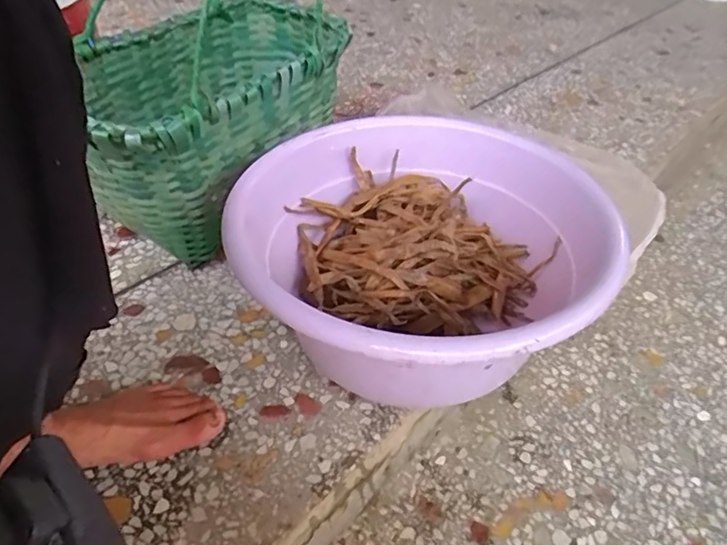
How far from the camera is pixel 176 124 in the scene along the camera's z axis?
52.7 cm

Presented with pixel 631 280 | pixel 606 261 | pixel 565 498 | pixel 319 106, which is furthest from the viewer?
pixel 631 280

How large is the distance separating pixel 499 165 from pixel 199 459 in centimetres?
46.3

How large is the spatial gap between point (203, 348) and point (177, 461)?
0.137 m

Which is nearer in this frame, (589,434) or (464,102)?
(589,434)

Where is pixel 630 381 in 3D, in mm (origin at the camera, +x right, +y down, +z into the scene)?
(370, 152, 702)

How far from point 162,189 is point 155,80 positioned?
0.241 m

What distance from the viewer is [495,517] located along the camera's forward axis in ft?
1.842

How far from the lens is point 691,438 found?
0.640 meters

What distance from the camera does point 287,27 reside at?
0.806 metres

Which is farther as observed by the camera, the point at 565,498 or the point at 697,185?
the point at 697,185

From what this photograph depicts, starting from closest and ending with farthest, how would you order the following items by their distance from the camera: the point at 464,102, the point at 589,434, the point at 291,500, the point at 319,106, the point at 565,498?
the point at 291,500, the point at 565,498, the point at 589,434, the point at 319,106, the point at 464,102

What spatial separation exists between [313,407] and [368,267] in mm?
161

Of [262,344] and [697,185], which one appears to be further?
[697,185]

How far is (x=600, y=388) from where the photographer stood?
2.278 ft

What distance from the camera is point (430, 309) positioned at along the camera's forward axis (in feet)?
1.833

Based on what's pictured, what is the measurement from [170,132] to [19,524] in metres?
0.391

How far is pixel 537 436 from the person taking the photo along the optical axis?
635mm

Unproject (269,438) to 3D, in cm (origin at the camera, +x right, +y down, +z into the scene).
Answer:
(-9.1, 16.2, 50.5)

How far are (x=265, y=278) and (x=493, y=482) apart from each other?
36.6 centimetres

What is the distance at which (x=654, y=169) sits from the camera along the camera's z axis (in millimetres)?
910

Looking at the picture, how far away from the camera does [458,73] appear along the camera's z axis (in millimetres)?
1134

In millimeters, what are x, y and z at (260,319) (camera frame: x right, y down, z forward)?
(-122, 56, 620)
